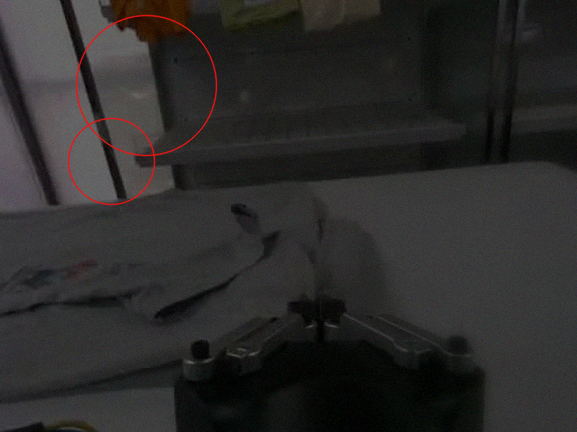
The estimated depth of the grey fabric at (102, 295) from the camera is 0.3 m.
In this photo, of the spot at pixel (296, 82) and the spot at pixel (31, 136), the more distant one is the spot at pixel (31, 136).
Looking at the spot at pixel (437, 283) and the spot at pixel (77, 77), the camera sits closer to the spot at pixel (437, 283).
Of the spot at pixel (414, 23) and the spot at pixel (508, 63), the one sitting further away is the spot at pixel (414, 23).
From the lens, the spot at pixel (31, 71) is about 1.6 m away.
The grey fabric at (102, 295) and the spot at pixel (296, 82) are 1.2 m apart.
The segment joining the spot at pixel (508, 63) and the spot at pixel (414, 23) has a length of 0.5 m.
